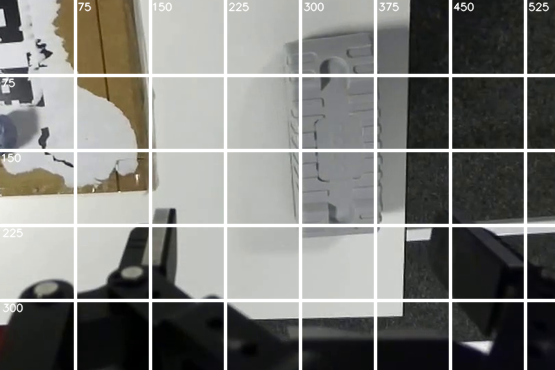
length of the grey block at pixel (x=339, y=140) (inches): 5.3
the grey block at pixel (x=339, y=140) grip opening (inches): 2.2
